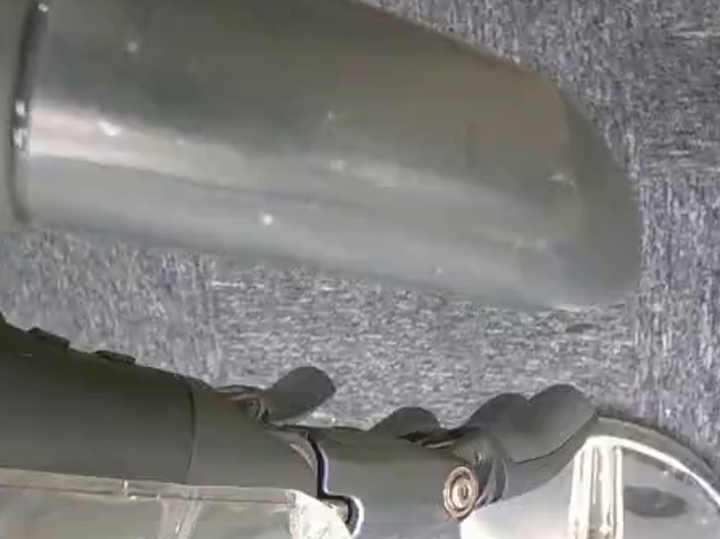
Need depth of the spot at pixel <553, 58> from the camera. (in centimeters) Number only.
58.0
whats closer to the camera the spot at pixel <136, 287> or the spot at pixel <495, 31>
spot at pixel <495, 31>
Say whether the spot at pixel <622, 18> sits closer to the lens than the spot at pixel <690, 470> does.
yes
